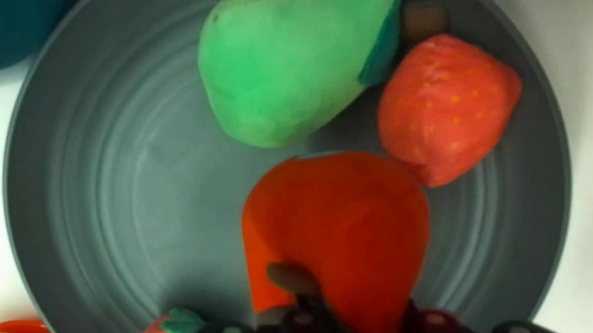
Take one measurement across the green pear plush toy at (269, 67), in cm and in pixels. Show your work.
Actual size ≈ 7.4 cm
Opposite edges: (199, 67), (389, 67)
Size in pixels = 389 - 199 = 190 px
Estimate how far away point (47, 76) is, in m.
0.214
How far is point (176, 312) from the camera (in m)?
0.264
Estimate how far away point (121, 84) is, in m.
0.232
